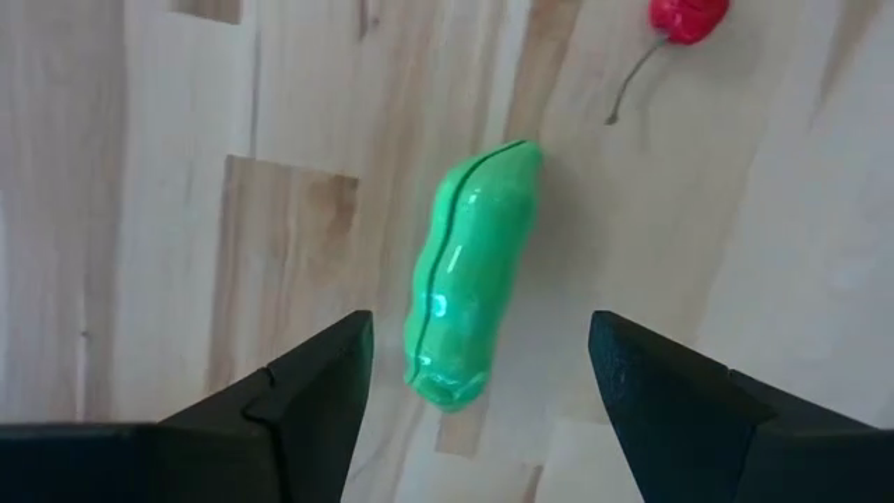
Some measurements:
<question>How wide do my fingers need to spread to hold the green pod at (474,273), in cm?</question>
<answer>about 2.9 cm</answer>
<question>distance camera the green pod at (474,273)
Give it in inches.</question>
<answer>about 5.2 in</answer>
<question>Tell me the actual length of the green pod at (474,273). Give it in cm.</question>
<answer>about 8.5 cm</answer>
